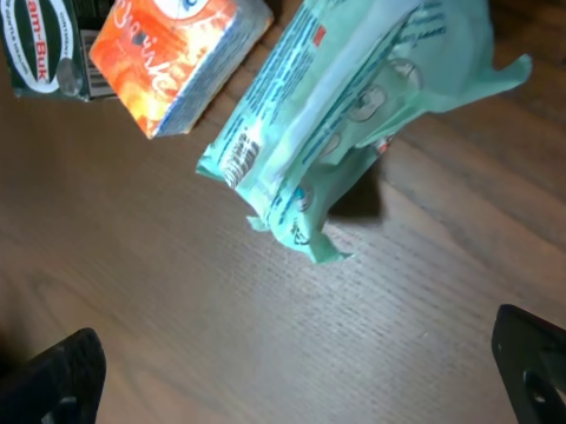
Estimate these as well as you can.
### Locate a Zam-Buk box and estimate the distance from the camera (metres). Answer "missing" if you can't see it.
column 41, row 47, 0.19 meters

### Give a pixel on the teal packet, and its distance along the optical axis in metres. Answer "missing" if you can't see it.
column 360, row 106, 0.11 meters

